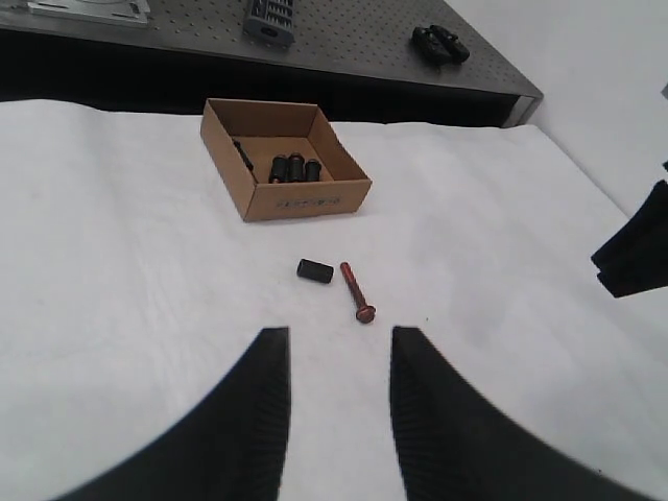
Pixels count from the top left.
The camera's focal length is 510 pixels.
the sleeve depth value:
49.6 centimetres
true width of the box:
16.0 centimetres
